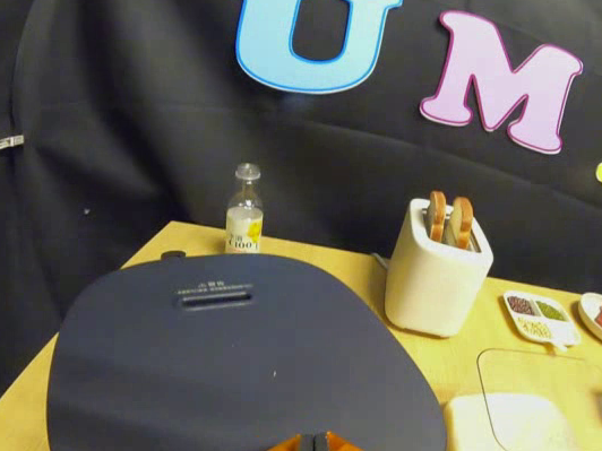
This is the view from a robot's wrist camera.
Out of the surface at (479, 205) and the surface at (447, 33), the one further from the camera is the surface at (479, 205).
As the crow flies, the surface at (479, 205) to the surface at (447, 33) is 17 inches.
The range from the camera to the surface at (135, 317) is 7 inches.
